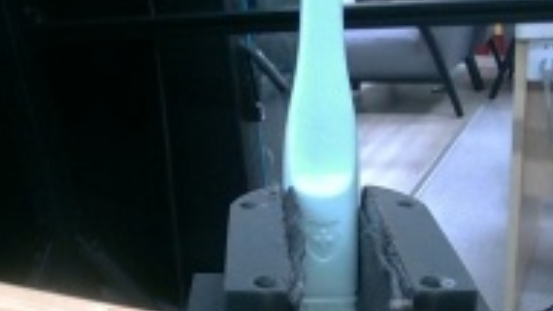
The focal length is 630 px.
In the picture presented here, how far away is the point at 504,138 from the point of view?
2841 mm

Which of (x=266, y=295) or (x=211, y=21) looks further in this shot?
(x=211, y=21)

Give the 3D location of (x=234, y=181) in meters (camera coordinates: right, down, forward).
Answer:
(-0.099, 0.064, 1.494)

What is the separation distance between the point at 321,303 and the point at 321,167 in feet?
0.069

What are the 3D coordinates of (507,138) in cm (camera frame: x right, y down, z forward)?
(103.1, -7.3, 283.7)

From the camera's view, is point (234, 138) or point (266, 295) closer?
point (266, 295)

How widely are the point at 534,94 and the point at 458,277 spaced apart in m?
1.344

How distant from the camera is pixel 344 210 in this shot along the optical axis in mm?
96

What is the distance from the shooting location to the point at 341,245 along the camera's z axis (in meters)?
0.096

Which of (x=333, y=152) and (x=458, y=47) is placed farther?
(x=458, y=47)

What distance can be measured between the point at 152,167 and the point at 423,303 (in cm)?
139.2

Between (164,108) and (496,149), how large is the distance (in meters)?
1.768

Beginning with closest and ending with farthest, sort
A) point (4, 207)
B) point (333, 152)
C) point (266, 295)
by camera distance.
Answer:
1. point (266, 295)
2. point (333, 152)
3. point (4, 207)

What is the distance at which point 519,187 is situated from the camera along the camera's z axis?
4.556 ft

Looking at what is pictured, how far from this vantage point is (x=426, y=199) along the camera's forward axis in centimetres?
230.8

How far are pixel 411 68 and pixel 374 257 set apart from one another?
9.828ft

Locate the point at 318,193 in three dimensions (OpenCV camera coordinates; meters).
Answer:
(0.006, 0.006, 0.095)

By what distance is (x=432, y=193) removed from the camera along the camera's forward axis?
2.340 meters

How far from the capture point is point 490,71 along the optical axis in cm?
366.7

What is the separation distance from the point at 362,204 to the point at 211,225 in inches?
57.15

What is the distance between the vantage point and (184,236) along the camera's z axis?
1535 millimetres

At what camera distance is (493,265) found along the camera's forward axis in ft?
5.903

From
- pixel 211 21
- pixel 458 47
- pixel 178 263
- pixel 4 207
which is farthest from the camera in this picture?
pixel 458 47
